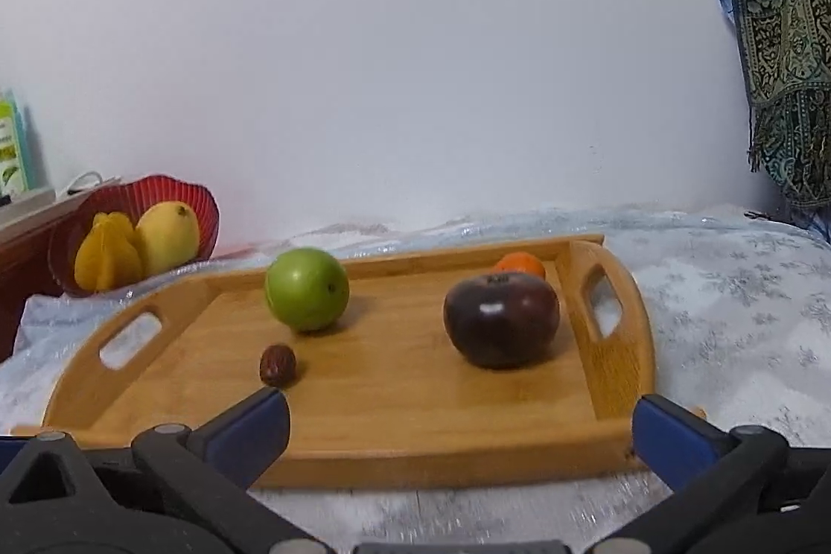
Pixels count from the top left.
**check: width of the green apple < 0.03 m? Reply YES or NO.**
NO

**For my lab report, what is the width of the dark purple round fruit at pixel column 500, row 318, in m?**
0.06 m

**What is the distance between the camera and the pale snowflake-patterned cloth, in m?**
0.32 m

